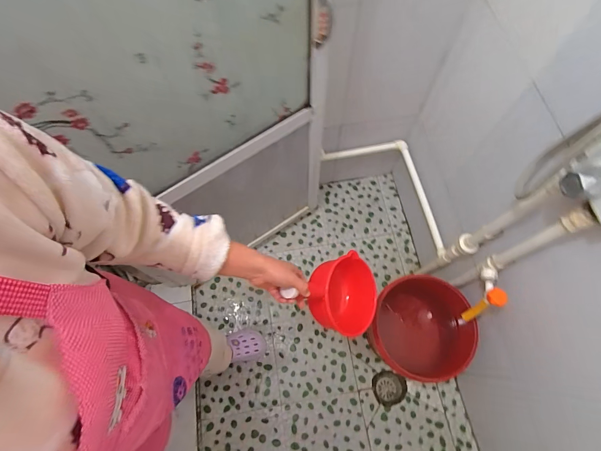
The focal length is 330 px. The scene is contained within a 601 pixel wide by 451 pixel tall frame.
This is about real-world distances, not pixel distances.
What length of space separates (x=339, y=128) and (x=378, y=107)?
0.168m

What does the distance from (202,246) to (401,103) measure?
3.147 feet

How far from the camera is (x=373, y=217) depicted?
1581 mm

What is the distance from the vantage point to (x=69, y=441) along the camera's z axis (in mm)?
249

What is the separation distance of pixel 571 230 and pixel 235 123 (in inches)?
27.93

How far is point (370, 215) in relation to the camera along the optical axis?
1.583 meters

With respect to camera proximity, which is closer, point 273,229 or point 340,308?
point 340,308

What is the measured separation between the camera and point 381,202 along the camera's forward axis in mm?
1611

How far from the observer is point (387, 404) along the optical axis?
1.290 m

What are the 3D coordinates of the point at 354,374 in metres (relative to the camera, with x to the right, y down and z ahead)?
(0.217, 0.603, 1.313)

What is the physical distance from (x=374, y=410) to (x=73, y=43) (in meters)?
1.410

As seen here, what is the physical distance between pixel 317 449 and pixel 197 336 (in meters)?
0.801

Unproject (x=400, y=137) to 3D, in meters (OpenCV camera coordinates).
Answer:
(0.415, -0.365, 1.350)

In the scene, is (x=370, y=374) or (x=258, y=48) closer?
(x=258, y=48)

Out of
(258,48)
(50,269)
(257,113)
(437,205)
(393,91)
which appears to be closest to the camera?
(50,269)

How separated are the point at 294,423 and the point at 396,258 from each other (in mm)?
805

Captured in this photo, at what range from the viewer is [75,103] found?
488 millimetres

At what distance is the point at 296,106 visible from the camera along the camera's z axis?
84.3 cm

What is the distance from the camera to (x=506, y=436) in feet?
3.992

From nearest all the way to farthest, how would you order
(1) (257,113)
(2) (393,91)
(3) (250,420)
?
(1) (257,113) → (2) (393,91) → (3) (250,420)

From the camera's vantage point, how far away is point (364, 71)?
1007 mm

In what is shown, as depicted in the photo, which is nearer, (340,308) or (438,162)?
(340,308)

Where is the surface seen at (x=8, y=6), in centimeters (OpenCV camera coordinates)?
(-32.6, -24.4, 36.3)
